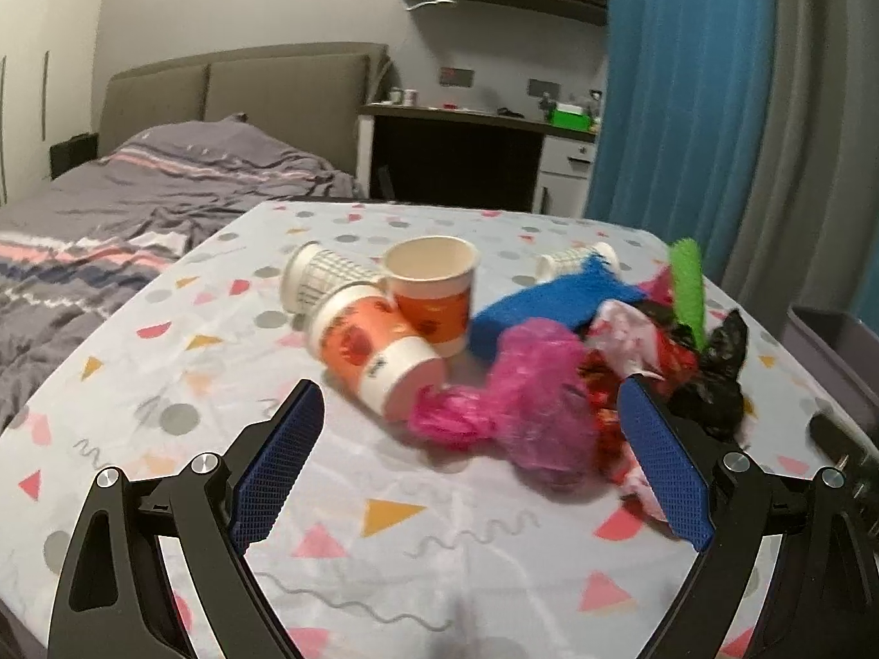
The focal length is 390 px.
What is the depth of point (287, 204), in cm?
63.1
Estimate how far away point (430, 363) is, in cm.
22.5
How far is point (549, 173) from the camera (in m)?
1.505
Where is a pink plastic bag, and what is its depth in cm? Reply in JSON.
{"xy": [534, 407], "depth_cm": 18.5}
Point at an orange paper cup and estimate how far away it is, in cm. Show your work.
Position in the image: (359, 334)
Edge pixels: (341, 380), (406, 320)
Span in pixels = √((406 - 341)² + (380 - 320)²) = 88 px
Physical span ≈ 5.6 cm
Depth = focal length × physical span / span in pixels = 390 × 5.6 / 88 = 24.8 cm
